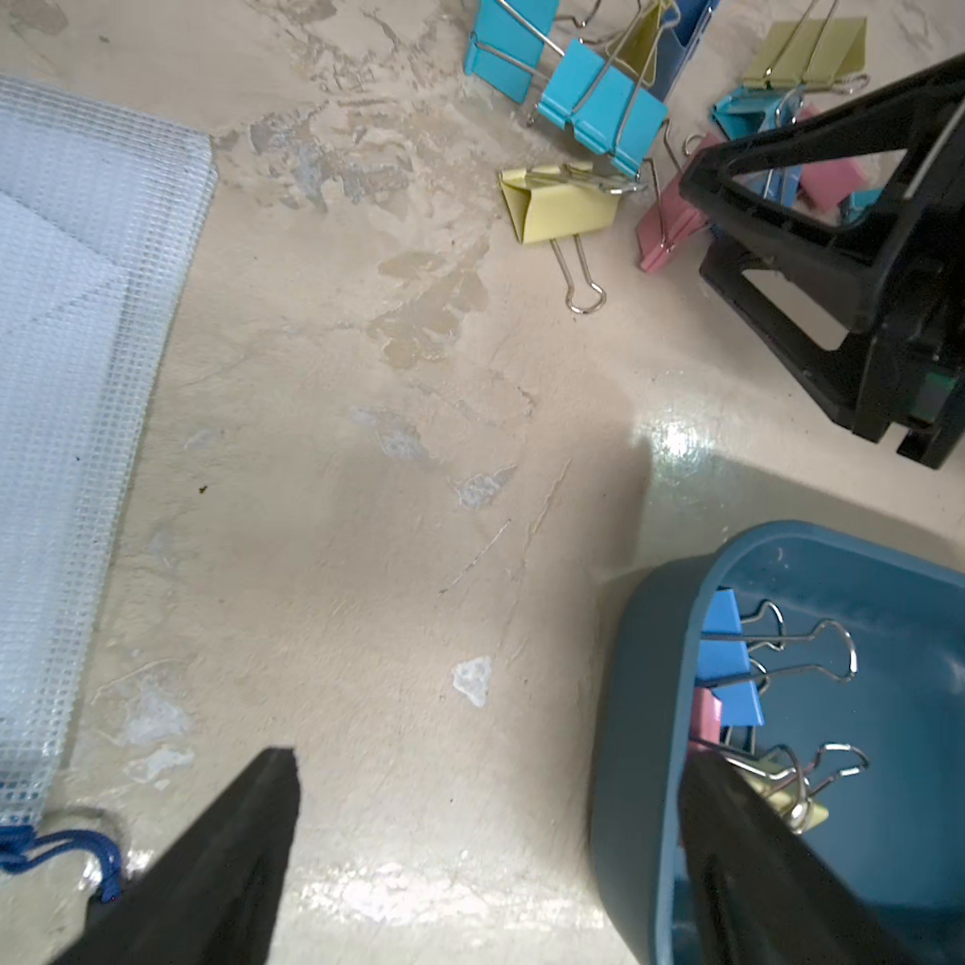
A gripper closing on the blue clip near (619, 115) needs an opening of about 3.3 cm.
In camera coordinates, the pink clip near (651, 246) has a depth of 25.8 cm.
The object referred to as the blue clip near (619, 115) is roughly 4.8 cm long.
